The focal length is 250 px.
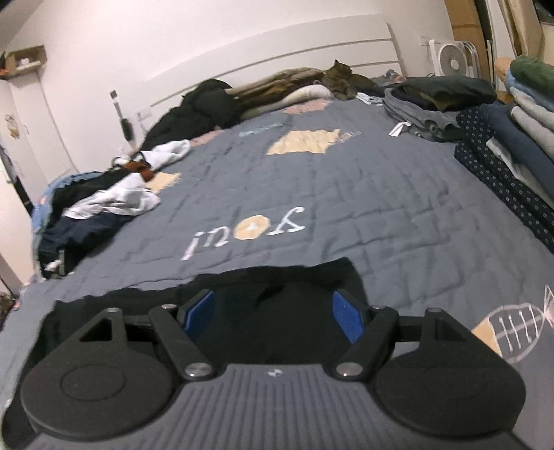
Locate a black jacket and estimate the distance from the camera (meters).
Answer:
[204,107], 1.204 meters

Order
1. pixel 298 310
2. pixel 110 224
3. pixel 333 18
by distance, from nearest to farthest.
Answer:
1. pixel 298 310
2. pixel 110 224
3. pixel 333 18

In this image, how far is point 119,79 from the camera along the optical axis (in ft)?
4.69

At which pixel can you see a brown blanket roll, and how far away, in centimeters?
(277, 83), 117.8 centimeters

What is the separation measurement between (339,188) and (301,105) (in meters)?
0.91

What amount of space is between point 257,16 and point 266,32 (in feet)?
0.46

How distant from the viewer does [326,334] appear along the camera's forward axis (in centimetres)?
20.4

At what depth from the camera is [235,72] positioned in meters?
1.38

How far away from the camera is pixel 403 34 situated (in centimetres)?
115.6

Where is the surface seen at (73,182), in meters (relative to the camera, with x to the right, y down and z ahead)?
(-0.986, -0.249, 0.966)

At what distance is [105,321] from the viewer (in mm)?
70

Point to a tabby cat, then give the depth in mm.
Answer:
[346, 78], 1149 mm

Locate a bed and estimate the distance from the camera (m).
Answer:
(398, 207), 0.329 m

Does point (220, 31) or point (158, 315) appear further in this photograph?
point (220, 31)

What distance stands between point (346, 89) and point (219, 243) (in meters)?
1.15

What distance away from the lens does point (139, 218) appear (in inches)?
22.90

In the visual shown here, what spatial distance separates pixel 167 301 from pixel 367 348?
0.30 m

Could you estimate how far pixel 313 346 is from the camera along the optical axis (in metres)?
0.20

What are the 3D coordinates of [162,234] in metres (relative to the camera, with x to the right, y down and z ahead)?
(-0.218, 0.003, 0.473)

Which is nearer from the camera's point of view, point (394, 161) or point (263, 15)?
point (394, 161)

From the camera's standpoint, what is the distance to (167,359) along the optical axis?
0.06 m
